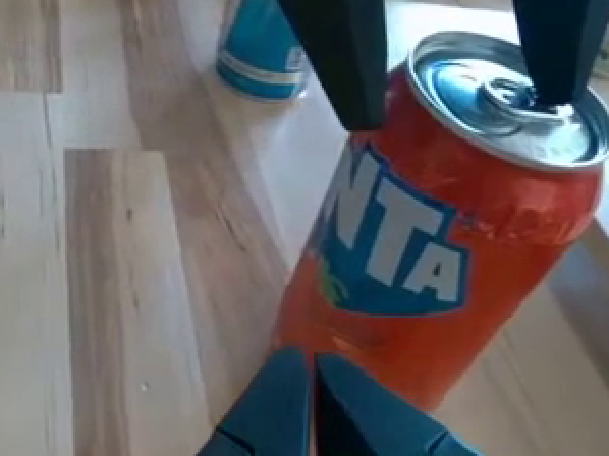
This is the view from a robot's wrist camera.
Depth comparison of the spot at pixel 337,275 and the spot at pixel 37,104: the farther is the spot at pixel 37,104.
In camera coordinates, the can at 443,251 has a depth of 15.9 cm.
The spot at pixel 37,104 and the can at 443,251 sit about 22.2 cm from each other.
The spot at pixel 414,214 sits 15.7 cm from the camera.
